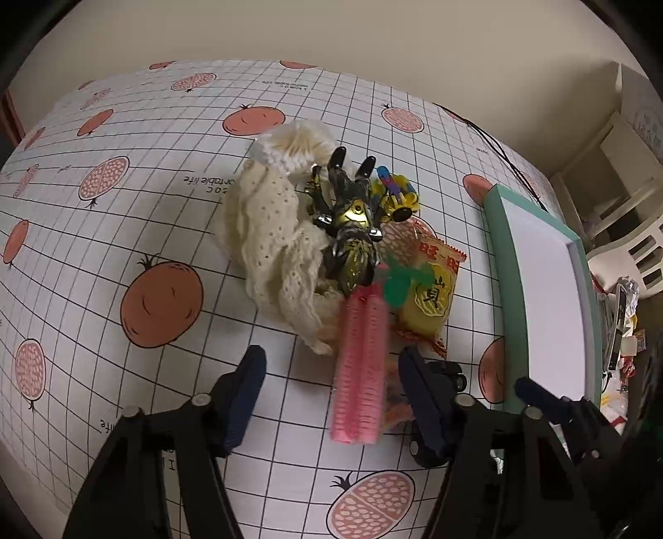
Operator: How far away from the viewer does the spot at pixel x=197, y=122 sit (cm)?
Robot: 22.0 centimetres
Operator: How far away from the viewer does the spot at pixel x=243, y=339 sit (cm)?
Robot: 15.7 centimetres
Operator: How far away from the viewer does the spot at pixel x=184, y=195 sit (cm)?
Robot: 18.4 centimetres
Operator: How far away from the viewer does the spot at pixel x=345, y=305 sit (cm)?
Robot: 13.9 centimetres
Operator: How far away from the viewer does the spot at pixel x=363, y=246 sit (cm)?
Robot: 13.4 centimetres
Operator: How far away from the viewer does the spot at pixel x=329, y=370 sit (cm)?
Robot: 16.1 centimetres
